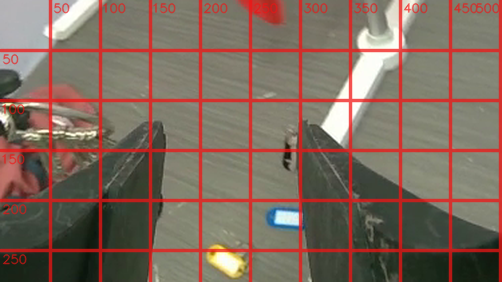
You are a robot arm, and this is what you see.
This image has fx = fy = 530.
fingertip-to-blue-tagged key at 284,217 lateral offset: right 5.4 centimeters
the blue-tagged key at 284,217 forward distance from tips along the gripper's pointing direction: 16.3 centimeters
